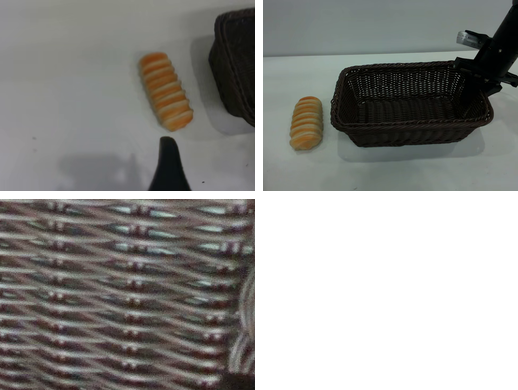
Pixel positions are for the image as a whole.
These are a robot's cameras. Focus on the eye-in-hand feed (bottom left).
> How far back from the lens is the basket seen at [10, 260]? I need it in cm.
Somewhere near 19.5 cm.
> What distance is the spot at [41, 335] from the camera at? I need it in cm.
Approximately 20.7 cm.
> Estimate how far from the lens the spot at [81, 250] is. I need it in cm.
I'd say 18.8 cm.
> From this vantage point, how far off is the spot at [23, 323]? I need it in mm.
I'd say 206 mm.
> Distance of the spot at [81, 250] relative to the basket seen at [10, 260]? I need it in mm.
Best guess: 26 mm.
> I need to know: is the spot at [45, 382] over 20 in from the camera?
No
